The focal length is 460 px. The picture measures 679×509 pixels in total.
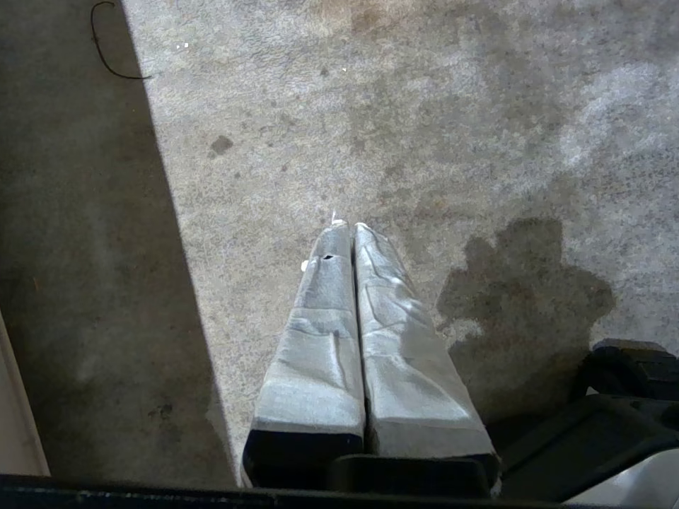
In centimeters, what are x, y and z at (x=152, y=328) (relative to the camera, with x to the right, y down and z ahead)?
(-22.7, 8.9, 53.6)

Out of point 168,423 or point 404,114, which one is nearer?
point 404,114

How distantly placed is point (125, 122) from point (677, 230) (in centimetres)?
64.0

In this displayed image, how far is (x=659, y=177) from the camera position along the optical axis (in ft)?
1.752

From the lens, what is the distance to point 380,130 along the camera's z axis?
20.33 inches

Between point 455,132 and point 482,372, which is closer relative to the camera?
point 455,132

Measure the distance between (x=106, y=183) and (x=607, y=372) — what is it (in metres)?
0.598

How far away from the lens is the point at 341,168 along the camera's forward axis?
1.706 ft

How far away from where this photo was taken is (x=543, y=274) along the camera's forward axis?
0.544 meters

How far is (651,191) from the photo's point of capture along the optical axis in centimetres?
53.6

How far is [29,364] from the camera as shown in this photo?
1.757ft

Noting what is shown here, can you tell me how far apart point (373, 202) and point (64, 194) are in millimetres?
361

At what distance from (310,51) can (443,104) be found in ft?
0.519

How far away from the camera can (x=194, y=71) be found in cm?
50.2

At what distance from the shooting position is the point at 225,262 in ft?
1.737

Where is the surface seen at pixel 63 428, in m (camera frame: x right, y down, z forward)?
(-0.349, 0.220, 0.547)

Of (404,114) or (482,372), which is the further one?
(482,372)

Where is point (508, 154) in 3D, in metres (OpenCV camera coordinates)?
(0.187, -0.112, 0.525)

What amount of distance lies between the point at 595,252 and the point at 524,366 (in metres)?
0.155

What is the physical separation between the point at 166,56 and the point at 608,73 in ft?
1.596

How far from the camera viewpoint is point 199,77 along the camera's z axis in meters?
0.503
